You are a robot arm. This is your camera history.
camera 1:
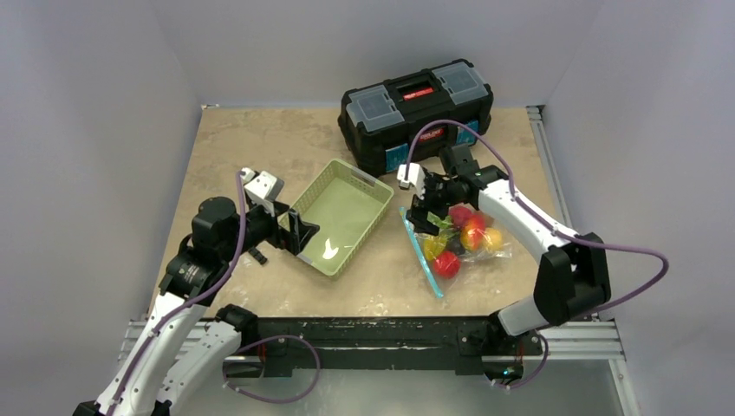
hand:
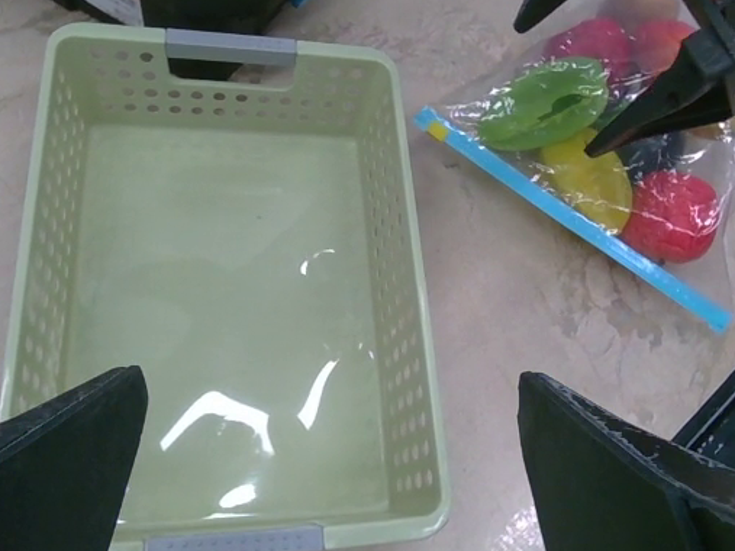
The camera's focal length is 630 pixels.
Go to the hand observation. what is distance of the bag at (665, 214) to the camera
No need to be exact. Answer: About 44 cm.
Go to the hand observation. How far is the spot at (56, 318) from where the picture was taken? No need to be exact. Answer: Roughly 35 cm.
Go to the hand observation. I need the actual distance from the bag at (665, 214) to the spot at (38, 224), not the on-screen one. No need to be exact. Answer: Approximately 40 cm.
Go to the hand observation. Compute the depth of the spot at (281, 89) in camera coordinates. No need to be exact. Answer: The spot at (281, 89) sits about 42 cm away.
